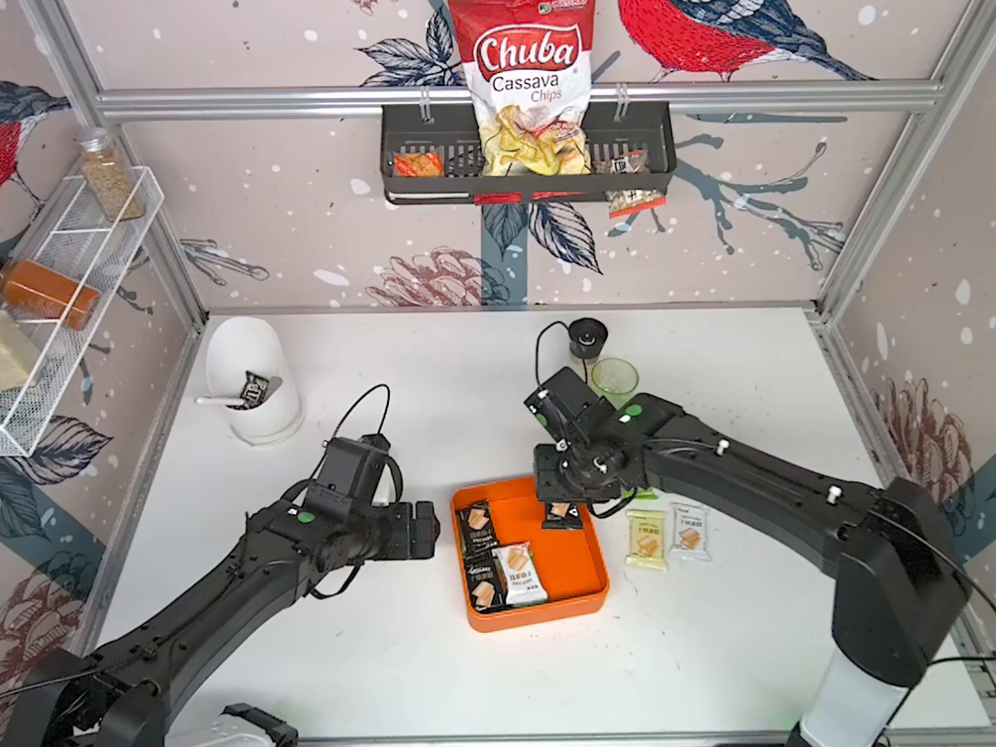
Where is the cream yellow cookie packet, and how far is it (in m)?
(647, 549), 0.914 m
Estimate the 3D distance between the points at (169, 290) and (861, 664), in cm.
115.1
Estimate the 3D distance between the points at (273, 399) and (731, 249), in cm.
83.6
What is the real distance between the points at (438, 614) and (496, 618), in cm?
9.3
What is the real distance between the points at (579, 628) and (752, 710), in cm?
22.3
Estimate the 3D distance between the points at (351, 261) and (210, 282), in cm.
26.9
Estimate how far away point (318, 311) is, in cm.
122.6
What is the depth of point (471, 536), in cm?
90.8
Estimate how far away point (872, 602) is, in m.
0.46
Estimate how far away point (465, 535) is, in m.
0.91
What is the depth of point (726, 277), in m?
1.23
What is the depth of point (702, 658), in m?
0.84
